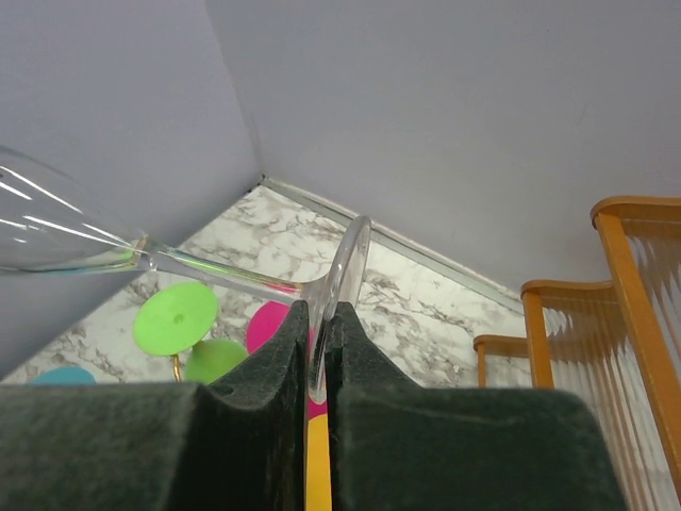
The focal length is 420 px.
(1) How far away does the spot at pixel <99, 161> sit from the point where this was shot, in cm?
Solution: Roughly 71.9 cm.
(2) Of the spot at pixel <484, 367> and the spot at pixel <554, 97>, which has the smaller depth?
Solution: The spot at pixel <554, 97> is nearer the lens.
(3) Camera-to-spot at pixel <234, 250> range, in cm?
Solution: It's about 84.5 cm away.
